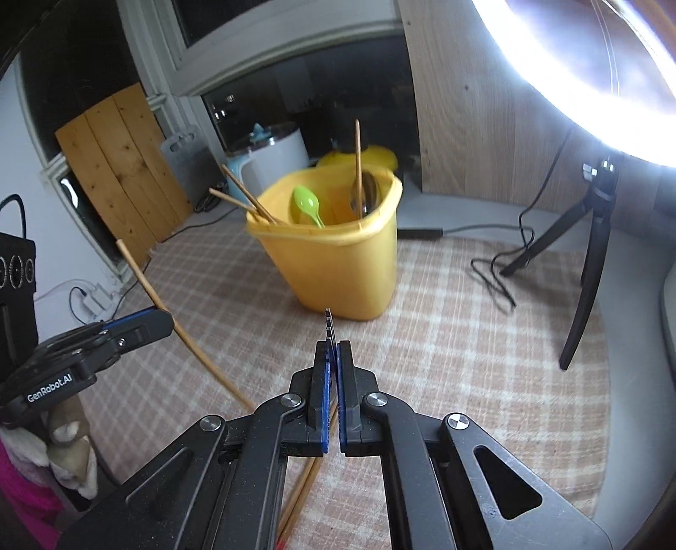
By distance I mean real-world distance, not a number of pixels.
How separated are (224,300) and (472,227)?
40.4 centimetres

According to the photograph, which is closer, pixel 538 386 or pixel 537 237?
pixel 538 386

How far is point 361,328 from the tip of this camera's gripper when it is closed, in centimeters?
16.6

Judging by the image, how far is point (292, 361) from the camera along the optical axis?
283 mm

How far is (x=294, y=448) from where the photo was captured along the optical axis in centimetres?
6.4

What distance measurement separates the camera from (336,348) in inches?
4.50

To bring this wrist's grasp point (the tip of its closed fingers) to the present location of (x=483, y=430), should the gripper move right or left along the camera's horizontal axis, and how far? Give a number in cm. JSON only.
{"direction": "right", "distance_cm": 4.3}

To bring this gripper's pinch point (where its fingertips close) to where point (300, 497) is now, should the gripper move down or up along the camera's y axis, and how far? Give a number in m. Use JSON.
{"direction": "down", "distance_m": 0.162}

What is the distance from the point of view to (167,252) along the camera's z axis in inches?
21.30

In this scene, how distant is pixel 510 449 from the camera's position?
0.159 metres

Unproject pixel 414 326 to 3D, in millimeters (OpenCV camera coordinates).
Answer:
(90, 50, 277)

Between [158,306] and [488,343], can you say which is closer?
[158,306]

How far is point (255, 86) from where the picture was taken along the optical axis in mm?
503

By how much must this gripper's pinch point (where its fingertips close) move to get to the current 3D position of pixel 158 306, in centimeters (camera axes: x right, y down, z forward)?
(-11.7, -2.0, 1.4)

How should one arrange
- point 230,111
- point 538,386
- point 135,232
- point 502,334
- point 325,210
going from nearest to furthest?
point 538,386 → point 502,334 → point 325,210 → point 135,232 → point 230,111

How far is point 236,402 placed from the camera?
0.850ft

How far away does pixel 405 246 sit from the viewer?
364 mm

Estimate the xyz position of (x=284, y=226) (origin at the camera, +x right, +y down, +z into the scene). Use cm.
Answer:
(-4.1, -4.6, 21.1)

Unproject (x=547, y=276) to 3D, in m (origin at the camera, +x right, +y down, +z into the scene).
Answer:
(0.291, -0.006, 0.265)

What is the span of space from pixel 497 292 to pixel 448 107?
0.301 m

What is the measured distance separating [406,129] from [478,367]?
0.493 m

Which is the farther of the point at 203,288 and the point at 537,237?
the point at 203,288

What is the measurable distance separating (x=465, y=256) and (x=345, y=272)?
0.196 m

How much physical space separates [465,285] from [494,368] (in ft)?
0.370

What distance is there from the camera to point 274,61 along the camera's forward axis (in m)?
0.424

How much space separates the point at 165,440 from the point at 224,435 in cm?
29.5

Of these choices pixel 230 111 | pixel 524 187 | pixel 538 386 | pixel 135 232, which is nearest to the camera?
pixel 538 386
